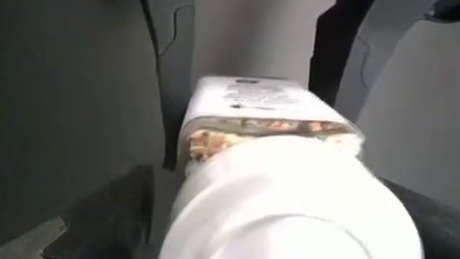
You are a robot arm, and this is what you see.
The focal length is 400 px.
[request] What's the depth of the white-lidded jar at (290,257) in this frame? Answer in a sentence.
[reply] That's 5.9 cm.
